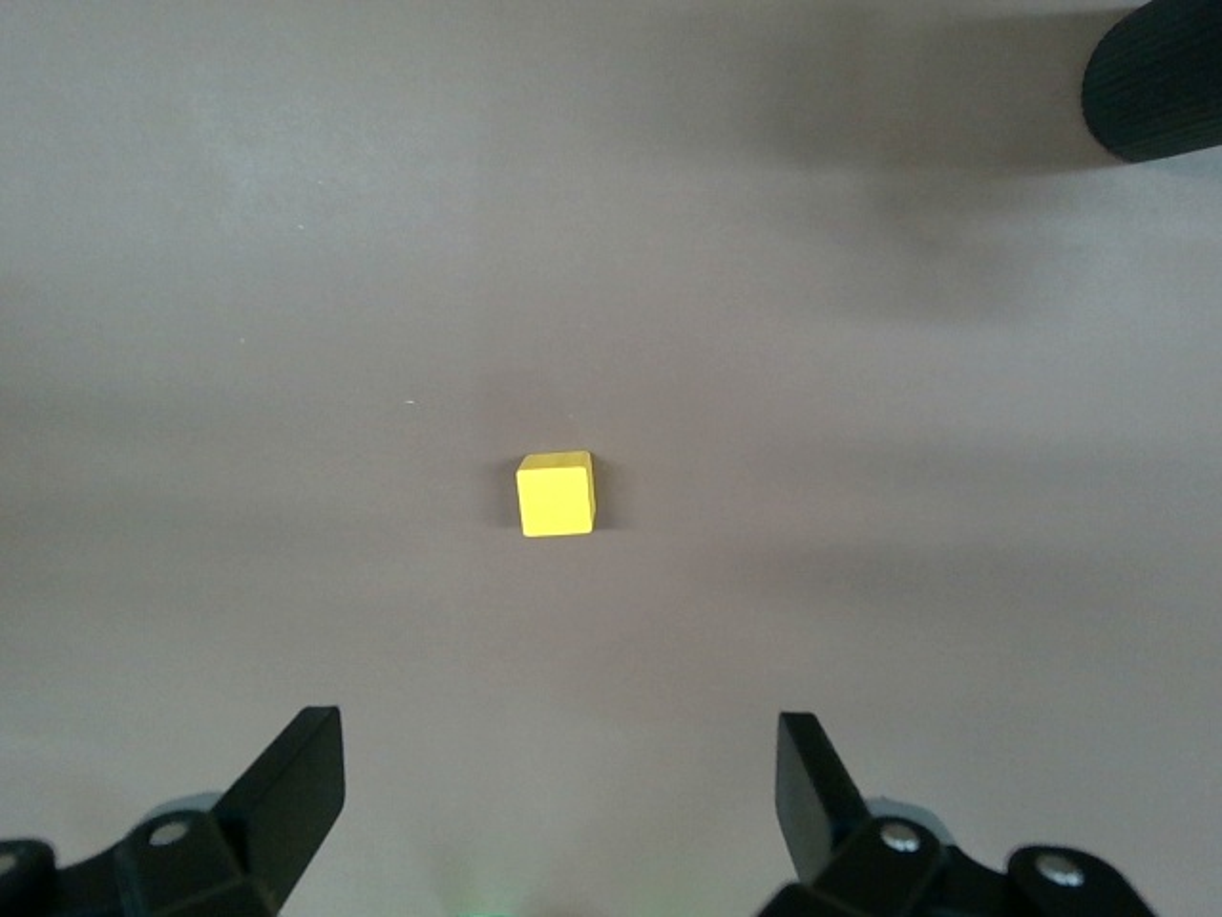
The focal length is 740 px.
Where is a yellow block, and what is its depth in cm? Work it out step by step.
Pixel: (554, 478)
Edge pixels: (519, 496), (592, 491)
Span in the image = sqrt((592 - 519)^2 + (496 - 491)^2) = 73 px
Real span ≈ 5.1 cm
Depth = focal length * real span / span in the image = 740 * 5.1 / 73 = 51.7 cm
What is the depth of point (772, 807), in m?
0.63
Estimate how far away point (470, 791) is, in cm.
63.8
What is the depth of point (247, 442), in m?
0.57
